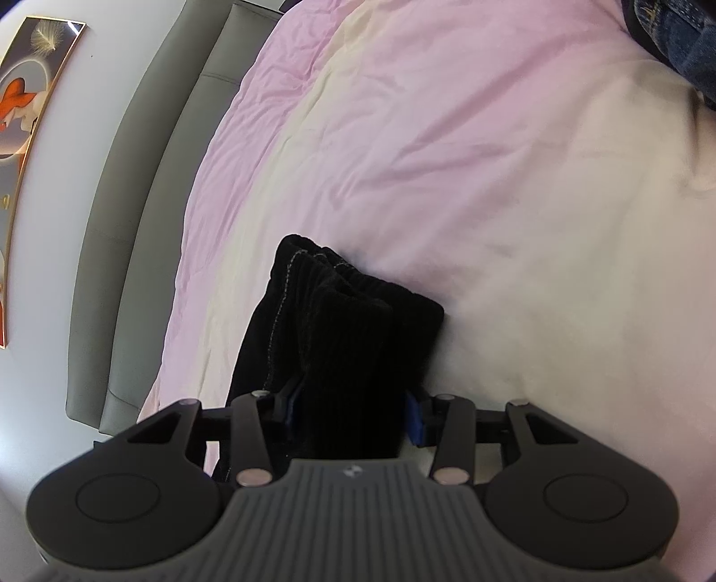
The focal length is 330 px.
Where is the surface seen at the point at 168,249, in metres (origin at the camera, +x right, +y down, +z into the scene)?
(-0.622, -0.171, 0.972)

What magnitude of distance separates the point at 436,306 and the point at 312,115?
13.21 inches

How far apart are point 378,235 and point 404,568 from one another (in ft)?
0.571

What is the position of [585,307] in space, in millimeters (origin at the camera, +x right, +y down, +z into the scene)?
(75, 2, 92)

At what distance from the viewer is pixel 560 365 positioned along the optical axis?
95 millimetres

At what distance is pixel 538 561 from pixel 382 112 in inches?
10.66

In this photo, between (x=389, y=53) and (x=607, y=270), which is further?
(x=389, y=53)

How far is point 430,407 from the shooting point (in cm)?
9.8

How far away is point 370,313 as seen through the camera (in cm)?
11.8

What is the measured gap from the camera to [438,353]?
0.126m

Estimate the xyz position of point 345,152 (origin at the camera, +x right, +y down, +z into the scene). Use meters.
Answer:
(-0.010, -0.123, 0.258)

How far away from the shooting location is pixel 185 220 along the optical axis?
2.376 feet

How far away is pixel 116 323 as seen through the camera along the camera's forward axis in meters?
1.028

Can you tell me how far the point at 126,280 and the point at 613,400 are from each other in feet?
4.205

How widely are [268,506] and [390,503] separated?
2.1 centimetres

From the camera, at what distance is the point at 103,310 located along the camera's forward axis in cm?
100.3

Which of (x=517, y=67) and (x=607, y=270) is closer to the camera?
(x=607, y=270)

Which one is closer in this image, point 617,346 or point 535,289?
point 617,346

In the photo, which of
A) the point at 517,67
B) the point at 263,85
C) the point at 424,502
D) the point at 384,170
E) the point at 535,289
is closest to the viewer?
the point at 424,502

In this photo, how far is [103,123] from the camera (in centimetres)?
83.8

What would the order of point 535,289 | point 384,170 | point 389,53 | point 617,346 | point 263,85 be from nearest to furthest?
1. point 617,346
2. point 535,289
3. point 384,170
4. point 389,53
5. point 263,85

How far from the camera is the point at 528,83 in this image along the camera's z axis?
0.127 metres

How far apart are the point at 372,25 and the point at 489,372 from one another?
40.2cm
